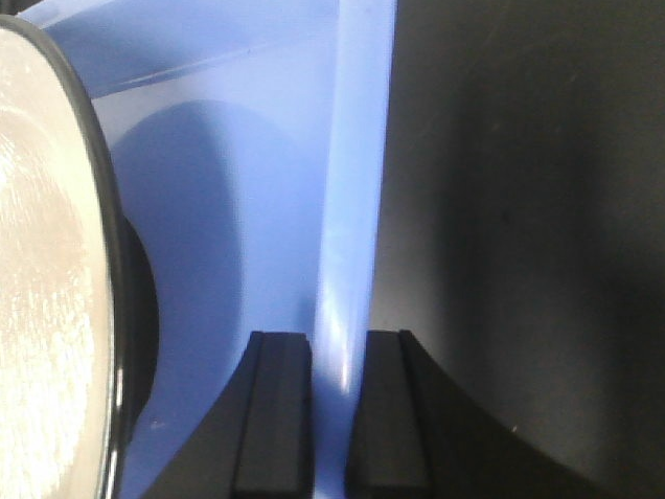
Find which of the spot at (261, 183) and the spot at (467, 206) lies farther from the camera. the spot at (467, 206)
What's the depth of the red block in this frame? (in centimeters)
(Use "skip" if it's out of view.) skip
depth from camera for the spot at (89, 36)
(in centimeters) about 18.1 cm
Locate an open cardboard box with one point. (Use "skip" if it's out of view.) skip
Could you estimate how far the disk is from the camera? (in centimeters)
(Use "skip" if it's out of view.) about 17.0 cm
